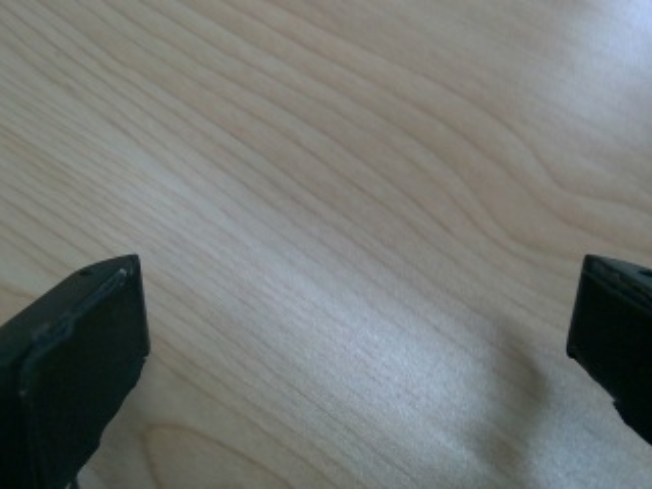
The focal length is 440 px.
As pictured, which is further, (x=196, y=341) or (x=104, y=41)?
(x=104, y=41)

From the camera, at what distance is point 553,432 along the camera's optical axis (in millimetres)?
102

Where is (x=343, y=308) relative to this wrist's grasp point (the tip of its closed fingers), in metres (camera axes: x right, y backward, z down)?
(-0.002, 0.000, 0.010)

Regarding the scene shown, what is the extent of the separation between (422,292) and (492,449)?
0.039 metres

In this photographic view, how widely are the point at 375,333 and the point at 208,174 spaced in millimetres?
66

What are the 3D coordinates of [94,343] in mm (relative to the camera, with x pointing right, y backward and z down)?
(-36, -68, 15)

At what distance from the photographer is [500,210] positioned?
0.128 meters

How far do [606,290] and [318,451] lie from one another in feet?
0.217

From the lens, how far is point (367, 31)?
16.0 centimetres

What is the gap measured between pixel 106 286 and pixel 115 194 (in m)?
0.061

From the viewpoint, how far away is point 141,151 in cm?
13.3

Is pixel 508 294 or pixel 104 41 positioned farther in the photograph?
pixel 104 41

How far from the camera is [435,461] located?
98 millimetres

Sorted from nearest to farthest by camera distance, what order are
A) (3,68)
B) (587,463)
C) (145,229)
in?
1. (587,463)
2. (145,229)
3. (3,68)

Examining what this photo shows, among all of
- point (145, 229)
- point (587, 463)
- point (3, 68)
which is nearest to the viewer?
point (587, 463)

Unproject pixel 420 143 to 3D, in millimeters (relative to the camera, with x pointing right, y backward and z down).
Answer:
(29, -138, -31)

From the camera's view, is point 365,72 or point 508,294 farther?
point 365,72

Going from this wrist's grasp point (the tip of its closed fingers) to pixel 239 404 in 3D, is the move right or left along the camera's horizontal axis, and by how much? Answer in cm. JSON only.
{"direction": "left", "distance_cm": 2.7}

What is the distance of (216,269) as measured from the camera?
11.6 cm

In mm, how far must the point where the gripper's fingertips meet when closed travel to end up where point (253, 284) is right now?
26

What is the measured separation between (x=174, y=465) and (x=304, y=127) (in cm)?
9.9

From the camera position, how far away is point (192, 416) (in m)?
0.100

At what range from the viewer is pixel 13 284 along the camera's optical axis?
0.368 ft

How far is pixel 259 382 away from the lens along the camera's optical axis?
0.341 feet

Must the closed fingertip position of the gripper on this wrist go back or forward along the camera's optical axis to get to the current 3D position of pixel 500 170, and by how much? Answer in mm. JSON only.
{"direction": "forward", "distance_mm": 22}

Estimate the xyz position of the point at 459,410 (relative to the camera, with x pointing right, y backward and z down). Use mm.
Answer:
(31, -103, 39)

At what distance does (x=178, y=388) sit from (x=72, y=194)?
65 millimetres
